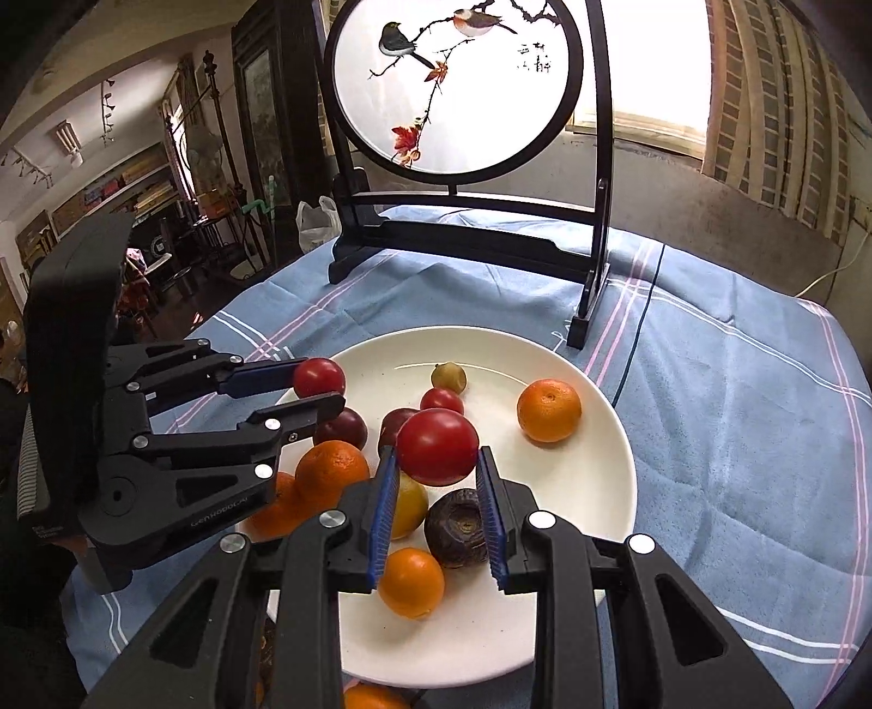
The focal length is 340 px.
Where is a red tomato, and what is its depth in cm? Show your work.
Pixel: (437, 444)
Edge pixels: (396, 447), (478, 447)
Size in the image = 478 - 396 = 82 px
Real size ≈ 2.8 cm
Distance = focal length * real size / size in the image = 340 * 2.8 / 82 = 11.6 cm
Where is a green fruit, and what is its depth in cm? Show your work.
Pixel: (449, 375)
Edge pixels: (432, 371), (466, 381)
Size in the image = sqrt((466 - 432)^2 + (381 - 371)^2) = 35 px
Real size ≈ 2.6 cm
Distance = focal length * real size / size in the image = 340 * 2.6 / 35 = 25.3 cm
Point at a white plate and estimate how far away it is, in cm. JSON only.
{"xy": [479, 636], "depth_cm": 13.3}
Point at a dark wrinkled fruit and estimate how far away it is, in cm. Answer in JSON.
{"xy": [452, 523], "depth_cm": 16.6}
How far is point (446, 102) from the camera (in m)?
0.267
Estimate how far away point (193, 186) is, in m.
2.196
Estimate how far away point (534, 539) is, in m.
0.070
